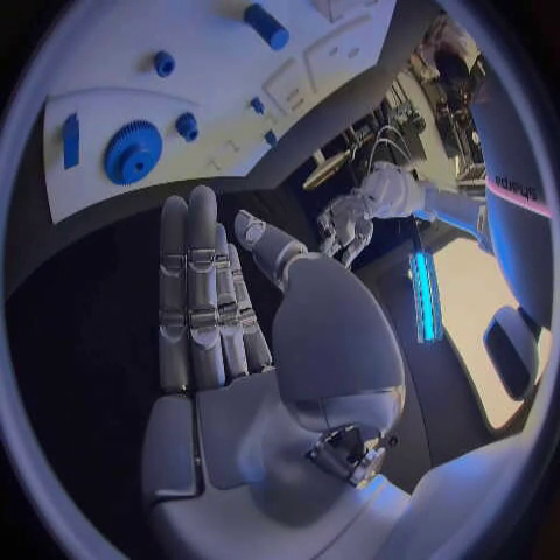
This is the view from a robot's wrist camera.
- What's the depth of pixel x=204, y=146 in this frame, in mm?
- 180 millimeters
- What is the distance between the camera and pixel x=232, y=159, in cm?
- 26.4 centimeters
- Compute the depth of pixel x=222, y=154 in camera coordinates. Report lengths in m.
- 0.228 meters
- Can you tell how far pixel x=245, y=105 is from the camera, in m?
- 0.159 meters
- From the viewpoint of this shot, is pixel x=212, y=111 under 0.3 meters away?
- Yes
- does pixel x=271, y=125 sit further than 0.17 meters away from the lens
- Yes
